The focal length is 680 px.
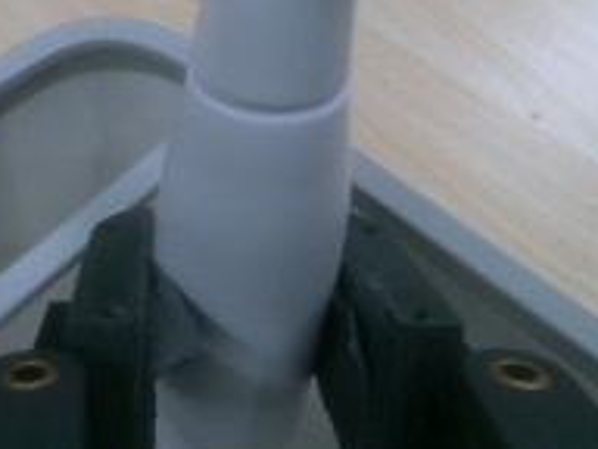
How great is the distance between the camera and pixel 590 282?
240 millimetres

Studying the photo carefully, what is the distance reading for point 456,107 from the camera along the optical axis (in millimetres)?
266

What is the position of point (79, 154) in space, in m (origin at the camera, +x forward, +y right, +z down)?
(0.128, -0.043, -0.014)

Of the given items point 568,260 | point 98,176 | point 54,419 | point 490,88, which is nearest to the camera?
point 54,419

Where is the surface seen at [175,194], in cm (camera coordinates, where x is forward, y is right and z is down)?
(8.3, -1.5, -0.4)

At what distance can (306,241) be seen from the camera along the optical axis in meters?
0.09

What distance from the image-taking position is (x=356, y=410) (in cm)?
8.4

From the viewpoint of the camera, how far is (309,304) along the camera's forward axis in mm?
90

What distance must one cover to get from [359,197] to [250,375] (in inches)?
1.10

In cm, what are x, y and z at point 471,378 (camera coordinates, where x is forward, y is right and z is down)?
(7.3, 1.7, 1.6)

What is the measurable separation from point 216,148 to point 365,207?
0.02 meters

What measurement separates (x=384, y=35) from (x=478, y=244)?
0.621ft

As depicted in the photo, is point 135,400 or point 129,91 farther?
point 129,91

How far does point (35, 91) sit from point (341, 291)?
6.6 cm

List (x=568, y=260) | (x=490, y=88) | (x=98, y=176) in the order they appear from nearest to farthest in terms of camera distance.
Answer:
(x=98, y=176), (x=568, y=260), (x=490, y=88)

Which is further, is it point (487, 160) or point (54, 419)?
point (487, 160)

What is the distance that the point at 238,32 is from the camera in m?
0.07

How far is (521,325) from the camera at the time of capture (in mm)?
105

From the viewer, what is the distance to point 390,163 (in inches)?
9.88

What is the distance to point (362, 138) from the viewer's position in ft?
0.83

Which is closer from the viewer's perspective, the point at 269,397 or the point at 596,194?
the point at 269,397

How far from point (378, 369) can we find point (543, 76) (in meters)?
0.23
